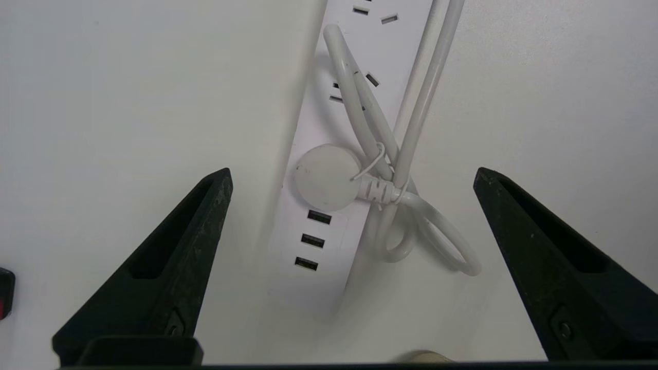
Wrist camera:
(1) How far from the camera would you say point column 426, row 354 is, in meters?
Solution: 0.211
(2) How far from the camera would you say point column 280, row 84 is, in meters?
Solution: 0.203
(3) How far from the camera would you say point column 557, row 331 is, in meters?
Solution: 0.080
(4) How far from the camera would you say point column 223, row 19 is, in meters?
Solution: 0.202
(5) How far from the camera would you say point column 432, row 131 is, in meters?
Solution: 0.193
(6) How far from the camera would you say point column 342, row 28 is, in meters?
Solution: 0.162
